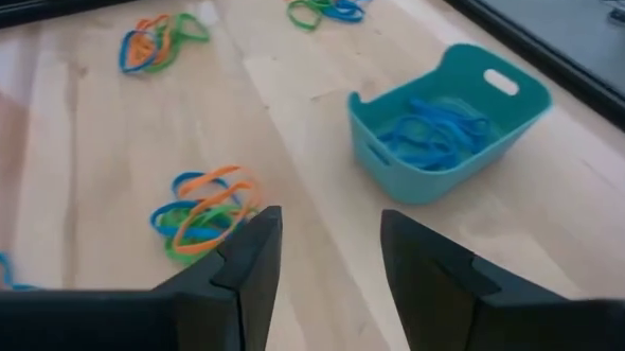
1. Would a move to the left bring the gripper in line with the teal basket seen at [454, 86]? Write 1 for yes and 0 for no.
0
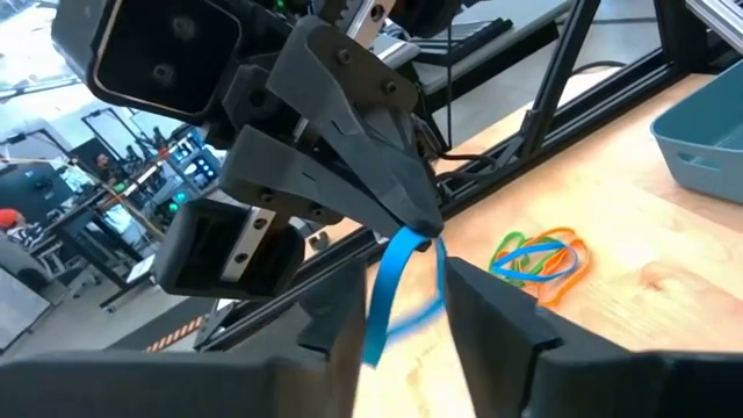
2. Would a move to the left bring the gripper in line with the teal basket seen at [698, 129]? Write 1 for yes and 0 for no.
0
